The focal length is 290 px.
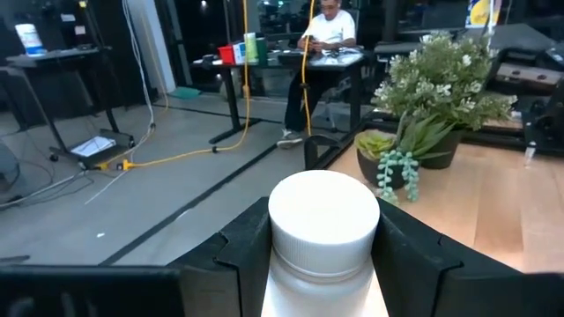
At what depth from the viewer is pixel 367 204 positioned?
0.10 metres

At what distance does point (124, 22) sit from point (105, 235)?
3.08 metres

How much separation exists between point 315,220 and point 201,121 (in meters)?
3.62

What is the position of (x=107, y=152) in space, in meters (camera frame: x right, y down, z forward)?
(-1.693, -0.085, 2.699)

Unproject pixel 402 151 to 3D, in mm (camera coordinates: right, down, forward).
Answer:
(172, -14, 418)

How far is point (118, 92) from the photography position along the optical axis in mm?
3748

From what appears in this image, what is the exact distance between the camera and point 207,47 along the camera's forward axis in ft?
13.81

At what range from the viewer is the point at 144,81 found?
4015 millimetres

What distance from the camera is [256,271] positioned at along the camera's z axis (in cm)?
7.8

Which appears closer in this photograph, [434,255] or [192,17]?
[434,255]

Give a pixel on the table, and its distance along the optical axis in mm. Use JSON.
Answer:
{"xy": [346, 59], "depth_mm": 1982}

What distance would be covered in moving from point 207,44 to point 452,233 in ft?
14.58

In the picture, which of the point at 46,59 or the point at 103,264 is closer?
the point at 103,264

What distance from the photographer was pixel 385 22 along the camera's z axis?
3.199 feet

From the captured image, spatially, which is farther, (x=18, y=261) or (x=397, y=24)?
(x=18, y=261)

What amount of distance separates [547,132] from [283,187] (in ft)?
2.11

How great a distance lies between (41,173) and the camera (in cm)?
253.9

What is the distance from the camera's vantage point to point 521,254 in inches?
12.72
